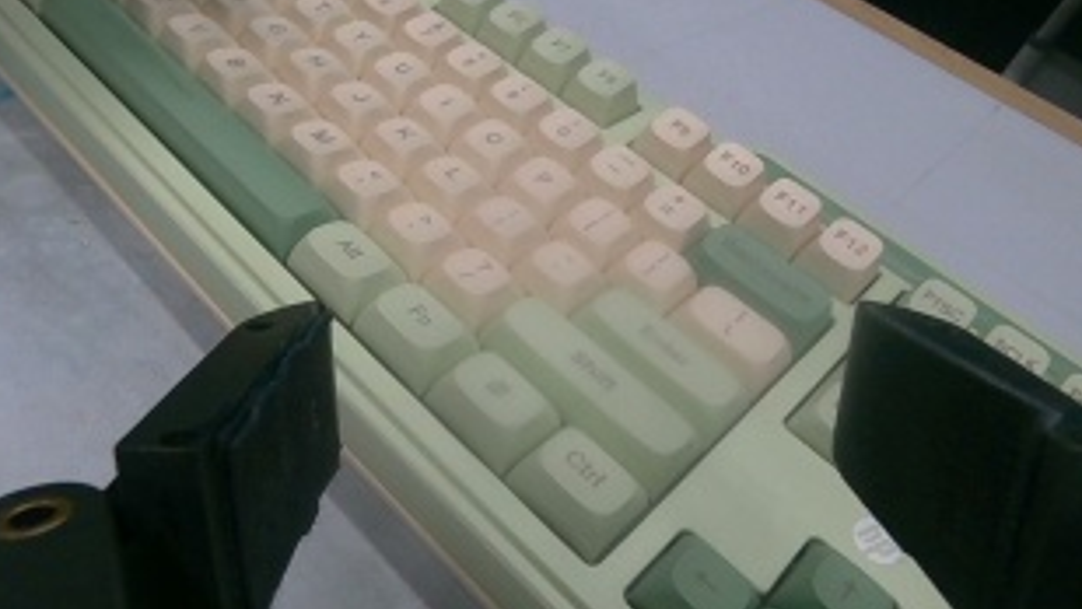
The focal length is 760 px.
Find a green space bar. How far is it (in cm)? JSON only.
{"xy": [267, 197], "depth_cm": 17.3}
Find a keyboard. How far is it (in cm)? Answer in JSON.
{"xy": [372, 141], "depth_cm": 19.6}
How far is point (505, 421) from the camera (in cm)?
14.7
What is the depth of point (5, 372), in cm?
16.0
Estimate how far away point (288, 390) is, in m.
0.082
